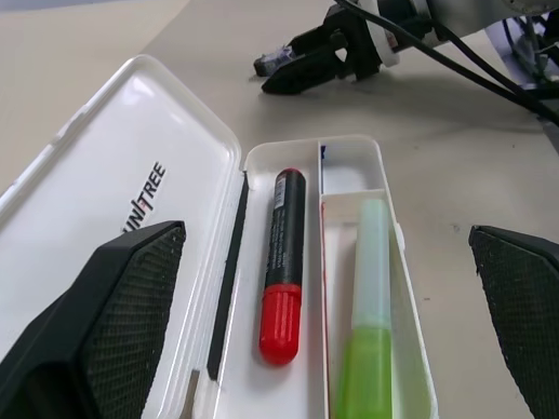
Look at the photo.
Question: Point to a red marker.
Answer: (281, 265)

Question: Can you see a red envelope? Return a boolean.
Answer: False

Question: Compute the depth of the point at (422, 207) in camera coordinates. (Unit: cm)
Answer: About 24.4 centimeters

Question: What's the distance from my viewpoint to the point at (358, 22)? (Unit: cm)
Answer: About 32.0 centimeters

